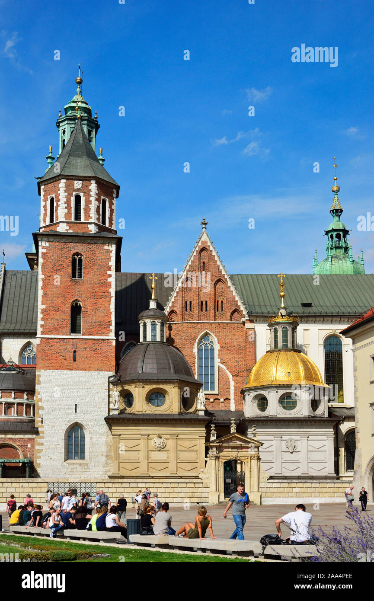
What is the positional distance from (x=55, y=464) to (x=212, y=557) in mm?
32423

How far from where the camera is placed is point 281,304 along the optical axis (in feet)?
184

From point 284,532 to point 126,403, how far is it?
2567cm

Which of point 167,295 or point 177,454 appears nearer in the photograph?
point 177,454

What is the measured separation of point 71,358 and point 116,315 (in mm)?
8984

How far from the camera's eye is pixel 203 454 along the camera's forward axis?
47.2 metres

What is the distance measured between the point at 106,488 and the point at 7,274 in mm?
27555

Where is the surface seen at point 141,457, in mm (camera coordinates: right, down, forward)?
(-2716, 9289, 46375)

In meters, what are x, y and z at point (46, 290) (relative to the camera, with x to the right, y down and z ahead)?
(-8.92, -0.65, 49.84)

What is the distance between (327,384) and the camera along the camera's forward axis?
55.1 meters

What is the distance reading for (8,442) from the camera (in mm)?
47219

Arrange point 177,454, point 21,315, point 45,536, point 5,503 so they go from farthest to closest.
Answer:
point 21,315
point 177,454
point 5,503
point 45,536

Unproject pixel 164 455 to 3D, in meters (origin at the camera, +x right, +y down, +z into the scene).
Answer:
(-1.31, 9.21, 46.62)

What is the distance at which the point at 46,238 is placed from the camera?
50531mm

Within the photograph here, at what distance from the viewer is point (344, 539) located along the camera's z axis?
41.7 ft

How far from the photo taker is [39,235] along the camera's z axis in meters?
50.4

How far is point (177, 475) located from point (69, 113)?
37.6 metres

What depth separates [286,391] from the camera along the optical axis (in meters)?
49.3

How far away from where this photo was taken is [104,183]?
52.9 m

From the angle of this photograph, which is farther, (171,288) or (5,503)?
(171,288)

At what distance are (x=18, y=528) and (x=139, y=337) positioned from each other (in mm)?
33146

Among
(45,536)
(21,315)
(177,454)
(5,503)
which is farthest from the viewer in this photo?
(21,315)
